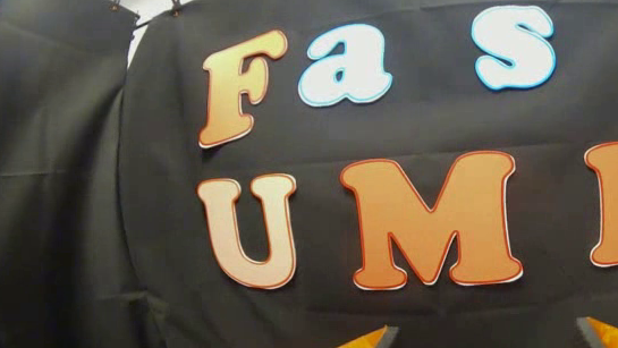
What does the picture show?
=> Large orange, cream and light blue cut-out letters are fixed to a black cloth backdrop, with two orange-tipped gripper fingers at the bottom edge.
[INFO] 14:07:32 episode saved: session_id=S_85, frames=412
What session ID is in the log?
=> S_85
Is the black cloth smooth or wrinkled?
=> Slightly wrinkled
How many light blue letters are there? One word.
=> Two
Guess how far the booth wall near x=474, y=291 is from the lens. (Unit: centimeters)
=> 65.3
